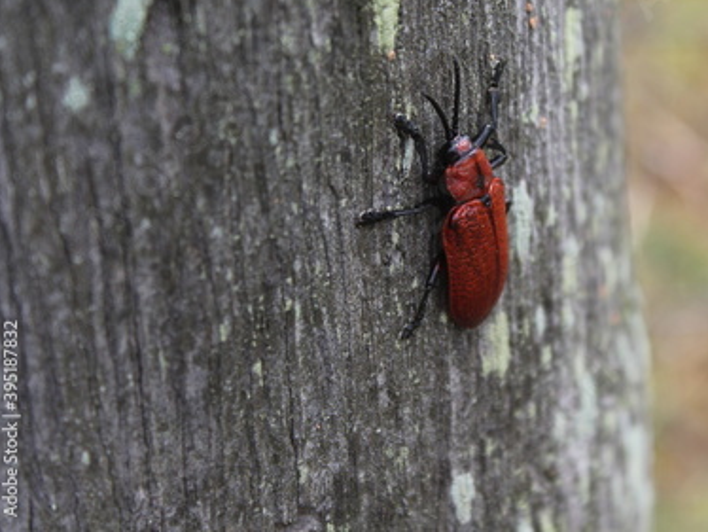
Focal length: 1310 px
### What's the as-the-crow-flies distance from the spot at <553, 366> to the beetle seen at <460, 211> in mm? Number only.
17

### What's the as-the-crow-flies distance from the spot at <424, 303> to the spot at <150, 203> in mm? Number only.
24

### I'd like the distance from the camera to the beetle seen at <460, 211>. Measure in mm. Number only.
104

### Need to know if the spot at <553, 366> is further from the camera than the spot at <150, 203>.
yes

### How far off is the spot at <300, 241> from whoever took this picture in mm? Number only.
90

